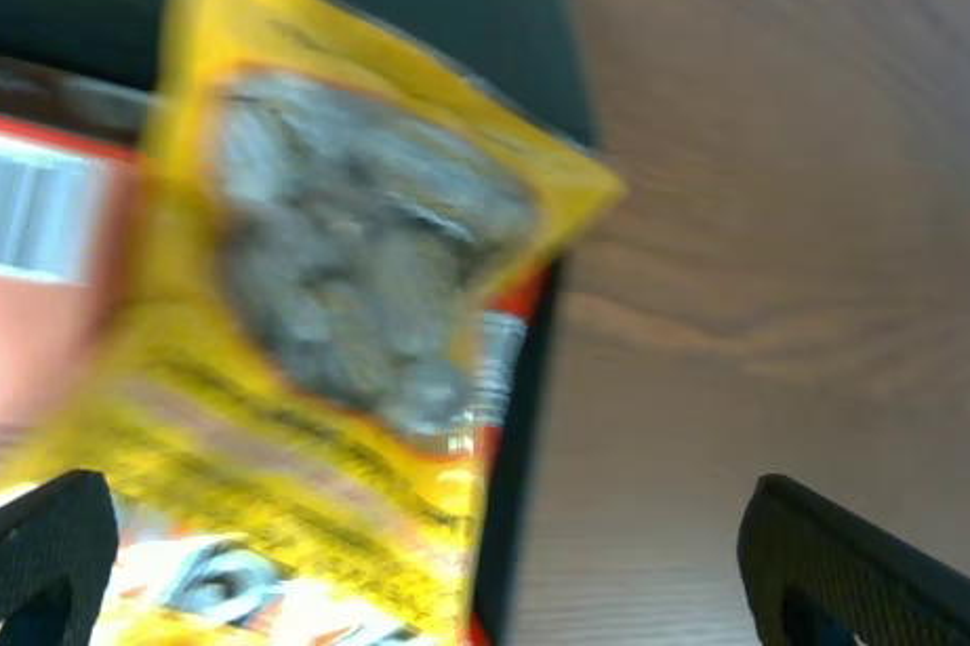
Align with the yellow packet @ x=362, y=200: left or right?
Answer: I'd say left.
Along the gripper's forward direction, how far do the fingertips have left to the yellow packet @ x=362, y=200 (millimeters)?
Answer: Something like 87 mm.
